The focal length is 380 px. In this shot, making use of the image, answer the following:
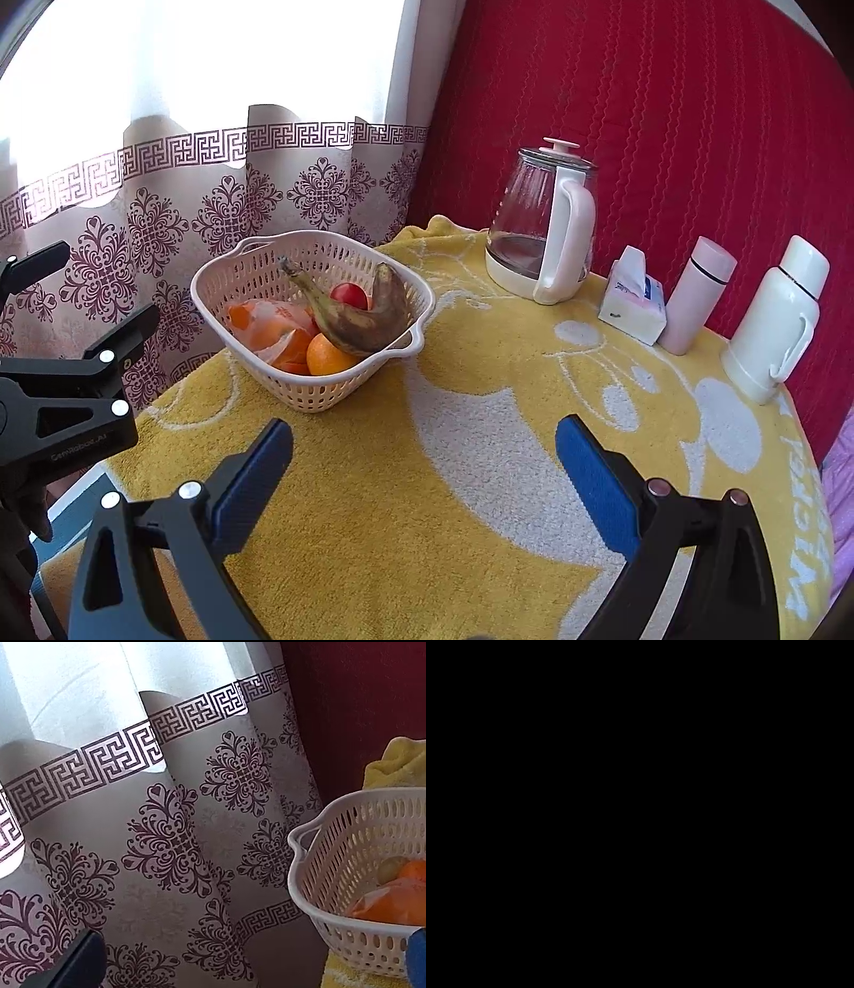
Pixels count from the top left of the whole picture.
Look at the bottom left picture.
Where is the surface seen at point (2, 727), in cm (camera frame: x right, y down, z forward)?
(-23.0, -9.6, 35.3)

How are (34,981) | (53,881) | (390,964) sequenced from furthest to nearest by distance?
(53,881), (390,964), (34,981)

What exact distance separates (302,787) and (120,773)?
496 mm

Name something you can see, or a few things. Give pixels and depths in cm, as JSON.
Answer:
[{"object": "curtain", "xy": [26, 770], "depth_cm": 37.6}]

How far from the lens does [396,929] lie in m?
0.15

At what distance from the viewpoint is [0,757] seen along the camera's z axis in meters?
0.35

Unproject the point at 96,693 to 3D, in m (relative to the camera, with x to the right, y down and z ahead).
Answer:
(-0.127, -0.131, 0.377)

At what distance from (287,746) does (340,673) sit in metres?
0.28

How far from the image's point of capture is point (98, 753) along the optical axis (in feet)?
1.27

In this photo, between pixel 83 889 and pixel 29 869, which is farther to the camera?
pixel 83 889

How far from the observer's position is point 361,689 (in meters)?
0.83

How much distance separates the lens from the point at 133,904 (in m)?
0.45

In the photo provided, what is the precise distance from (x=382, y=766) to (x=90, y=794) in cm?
36.7

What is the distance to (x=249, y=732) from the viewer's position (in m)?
0.60

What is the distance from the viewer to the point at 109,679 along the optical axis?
14.86 inches

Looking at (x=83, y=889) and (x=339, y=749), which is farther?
(x=339, y=749)

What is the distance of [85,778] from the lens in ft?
1.30

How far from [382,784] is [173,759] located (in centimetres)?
31.6
